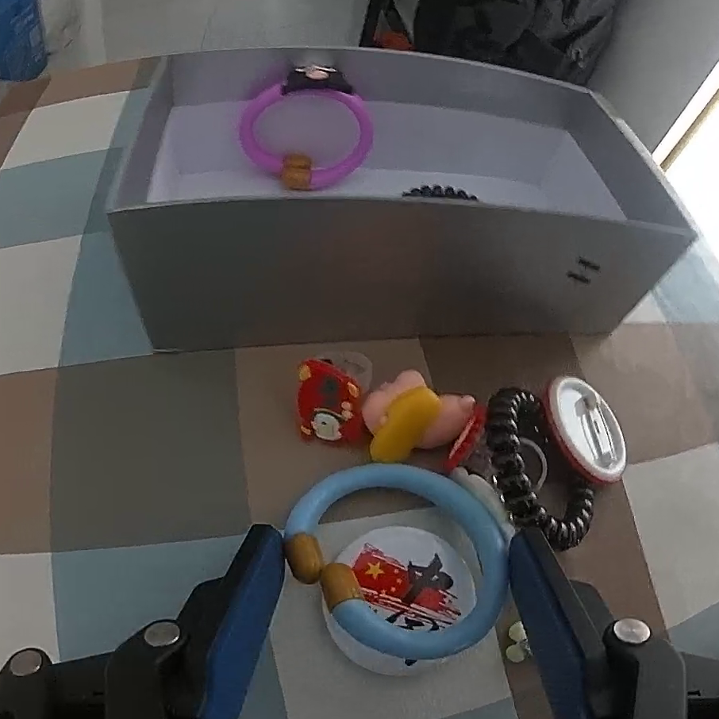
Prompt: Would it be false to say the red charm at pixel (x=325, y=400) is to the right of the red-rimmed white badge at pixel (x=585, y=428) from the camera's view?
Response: yes

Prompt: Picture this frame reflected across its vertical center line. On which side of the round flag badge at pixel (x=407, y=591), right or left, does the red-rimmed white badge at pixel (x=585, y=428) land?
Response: left

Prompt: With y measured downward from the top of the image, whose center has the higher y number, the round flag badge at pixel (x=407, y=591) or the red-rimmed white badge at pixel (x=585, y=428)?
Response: the round flag badge

